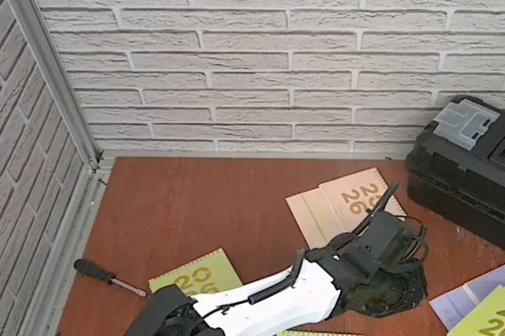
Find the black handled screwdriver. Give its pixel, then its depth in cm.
(88, 266), 103.0 cm
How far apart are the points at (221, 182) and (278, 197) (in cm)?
13.4
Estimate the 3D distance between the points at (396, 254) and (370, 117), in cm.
55.7
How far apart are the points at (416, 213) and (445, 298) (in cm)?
20.4
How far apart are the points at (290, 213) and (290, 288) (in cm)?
54.7
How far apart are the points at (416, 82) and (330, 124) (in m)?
0.214
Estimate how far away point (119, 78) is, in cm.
111.7
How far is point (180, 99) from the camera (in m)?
1.158
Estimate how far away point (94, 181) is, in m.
1.220
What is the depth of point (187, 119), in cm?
120.1
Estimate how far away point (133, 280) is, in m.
1.021
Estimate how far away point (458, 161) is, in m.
1.005
